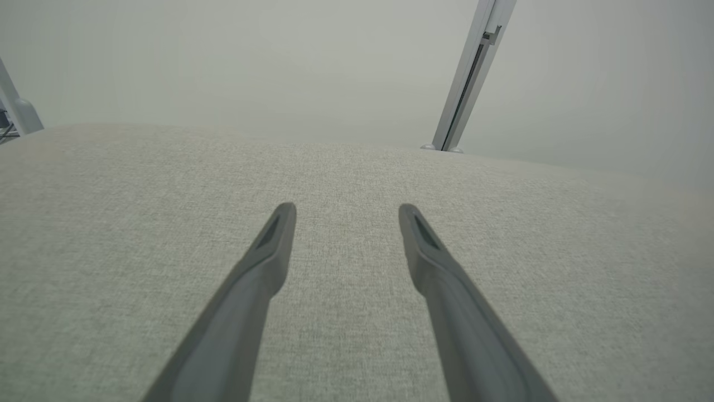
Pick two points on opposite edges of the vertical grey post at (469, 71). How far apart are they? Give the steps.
True span: about 6.3 cm
Edges: (457, 67), (484, 78)
Apparent span = sqrt((484 - 457)^2 + (78 - 67)^2) = 29 px
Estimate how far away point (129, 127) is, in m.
0.321
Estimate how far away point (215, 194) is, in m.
0.218
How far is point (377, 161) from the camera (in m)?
0.305
